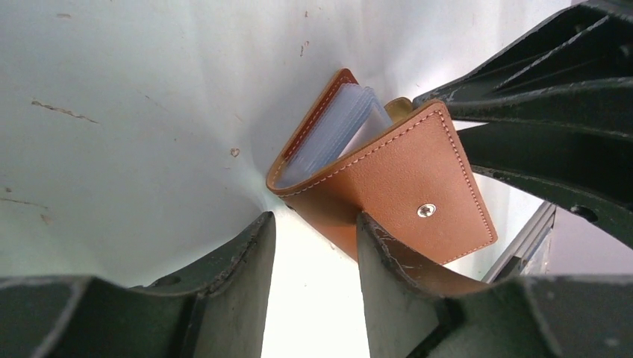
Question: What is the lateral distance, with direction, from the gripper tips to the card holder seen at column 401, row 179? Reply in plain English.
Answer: 1.5 inches right or so.

